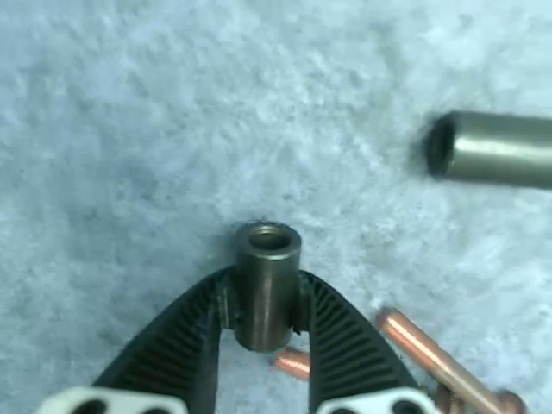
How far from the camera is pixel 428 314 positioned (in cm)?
13.2

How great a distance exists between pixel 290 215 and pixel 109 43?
0.212 feet

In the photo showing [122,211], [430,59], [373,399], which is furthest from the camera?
[122,211]

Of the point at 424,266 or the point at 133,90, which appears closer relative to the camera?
the point at 133,90

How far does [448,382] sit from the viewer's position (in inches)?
5.35

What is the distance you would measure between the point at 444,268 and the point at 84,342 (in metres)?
0.129

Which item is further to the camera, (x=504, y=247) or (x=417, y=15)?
(x=504, y=247)

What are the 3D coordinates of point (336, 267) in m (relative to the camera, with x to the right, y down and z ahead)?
(0.016, 0.019, 0.124)

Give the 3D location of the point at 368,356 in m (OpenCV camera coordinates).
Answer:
(0.019, 0.033, 0.087)

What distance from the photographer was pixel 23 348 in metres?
0.145

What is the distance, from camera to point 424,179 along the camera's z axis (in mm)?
109

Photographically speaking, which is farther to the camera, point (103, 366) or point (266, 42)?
point (103, 366)

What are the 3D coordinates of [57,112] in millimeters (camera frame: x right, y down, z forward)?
(-61, -25, 104)

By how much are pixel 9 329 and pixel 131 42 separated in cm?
11.4

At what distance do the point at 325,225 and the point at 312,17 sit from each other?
2.22 inches

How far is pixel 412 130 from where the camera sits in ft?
0.338

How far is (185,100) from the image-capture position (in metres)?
0.101

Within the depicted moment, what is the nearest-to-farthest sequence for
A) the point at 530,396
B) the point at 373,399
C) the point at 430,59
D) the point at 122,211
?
the point at 373,399 → the point at 430,59 → the point at 122,211 → the point at 530,396

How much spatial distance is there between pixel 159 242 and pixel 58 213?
31mm

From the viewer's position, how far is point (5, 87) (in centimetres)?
10.1

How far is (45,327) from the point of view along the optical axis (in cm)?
14.0

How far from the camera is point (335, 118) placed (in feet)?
0.335

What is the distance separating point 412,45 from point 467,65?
0.015 meters
